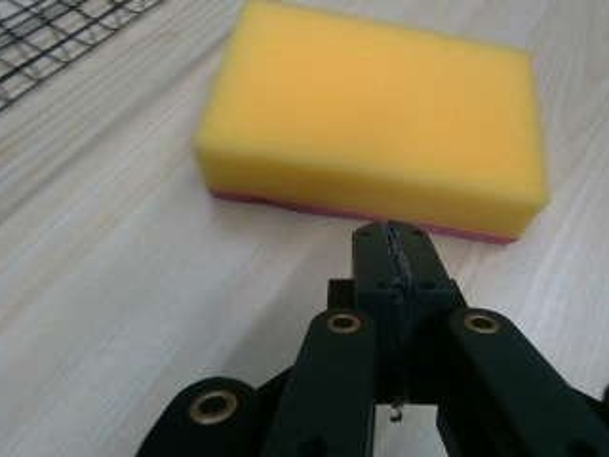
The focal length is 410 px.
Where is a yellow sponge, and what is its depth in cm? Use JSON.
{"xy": [372, 119], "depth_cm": 13.3}
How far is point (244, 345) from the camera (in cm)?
12.6
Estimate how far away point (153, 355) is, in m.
0.12
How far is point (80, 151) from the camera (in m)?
0.15
